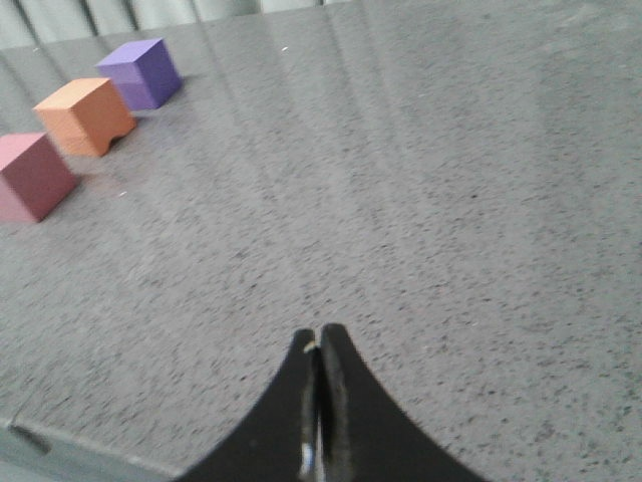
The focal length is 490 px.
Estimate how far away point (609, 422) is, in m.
0.216
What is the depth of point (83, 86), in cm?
52.8
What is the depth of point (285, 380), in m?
0.088
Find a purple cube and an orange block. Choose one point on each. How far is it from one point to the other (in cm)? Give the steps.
Purple cube: at (141, 70), depth ~ 56.5 cm
Orange block: at (85, 112), depth ~ 51.0 cm
Gap across the image ~ 7.2 cm
Depth gap = 56.5 - 51.0 = 5.5 cm
Distance = sqrt(gap across the image**2 + depth gap**2) = sqrt(7.2**2 + 5.5**2) = 9.1 cm
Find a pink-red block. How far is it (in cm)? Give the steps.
Location: (36, 180)
Edge pixels: (38, 133), (38, 220)
Size in pixels = 220 - 133 = 87 px
True size ~ 8.0 cm
Distance from the camera = focal length * true size / size in pixels = 490 * 8.0 / 87 = 45.1 cm
